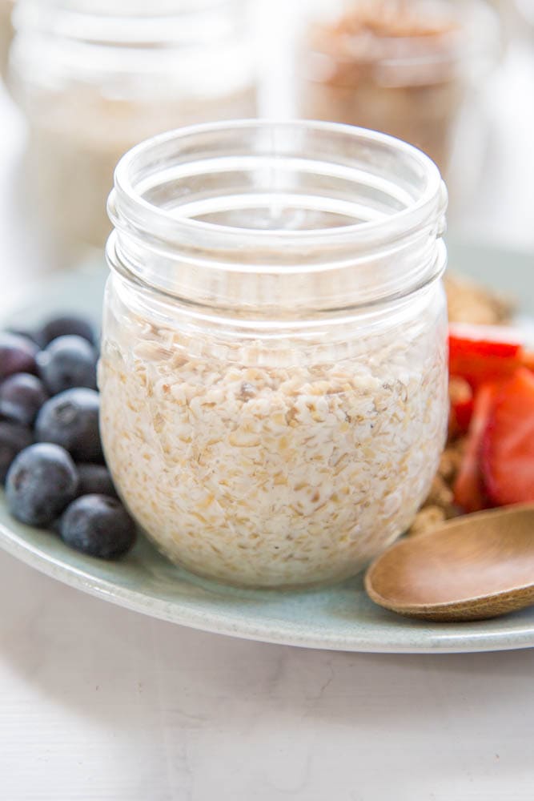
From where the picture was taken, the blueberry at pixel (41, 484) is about 38.0cm away.
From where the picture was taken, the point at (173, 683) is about 36.1cm away.
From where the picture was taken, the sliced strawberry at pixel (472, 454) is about 42.3cm away.
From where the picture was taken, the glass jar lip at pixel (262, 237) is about 32.9cm away.
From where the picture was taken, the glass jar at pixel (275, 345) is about 34.2cm away.
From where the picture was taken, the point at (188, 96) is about 53.8cm away.
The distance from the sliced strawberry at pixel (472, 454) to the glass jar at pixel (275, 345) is 10.1cm.
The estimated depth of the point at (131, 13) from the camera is 54.8cm.
